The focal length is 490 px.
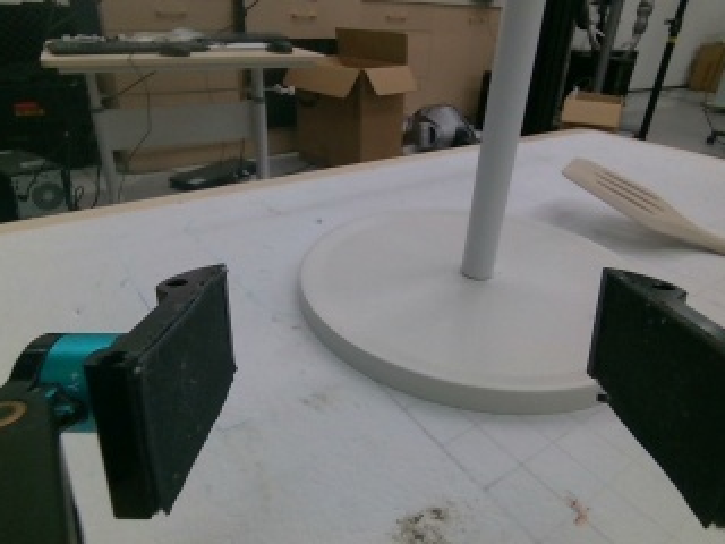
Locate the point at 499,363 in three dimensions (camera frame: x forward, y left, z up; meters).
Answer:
(0.223, -0.062, -0.042)

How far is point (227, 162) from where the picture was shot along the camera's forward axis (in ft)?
7.969

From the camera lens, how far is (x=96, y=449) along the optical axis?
18.8cm

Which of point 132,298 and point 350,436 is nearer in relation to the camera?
point 350,436

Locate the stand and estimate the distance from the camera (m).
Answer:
(449, 329), 0.245 m

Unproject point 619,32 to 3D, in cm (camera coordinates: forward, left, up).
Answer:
(343.9, -181.3, 168.7)

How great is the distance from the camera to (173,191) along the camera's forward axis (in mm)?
2206

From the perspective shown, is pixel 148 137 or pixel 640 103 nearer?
pixel 148 137

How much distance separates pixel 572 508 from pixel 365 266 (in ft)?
0.560

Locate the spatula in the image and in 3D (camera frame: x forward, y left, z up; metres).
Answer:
(678,216), at (0.368, -0.238, 0.042)

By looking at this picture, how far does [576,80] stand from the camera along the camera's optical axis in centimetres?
358.0

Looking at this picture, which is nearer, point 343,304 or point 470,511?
point 470,511

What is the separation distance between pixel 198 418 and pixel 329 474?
0.367 feet

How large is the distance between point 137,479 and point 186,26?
8.572ft

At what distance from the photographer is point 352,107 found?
229.1 cm

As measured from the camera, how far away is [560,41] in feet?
5.225

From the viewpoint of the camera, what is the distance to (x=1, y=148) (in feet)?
7.391

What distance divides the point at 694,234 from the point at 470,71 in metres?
3.254

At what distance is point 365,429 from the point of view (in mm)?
202
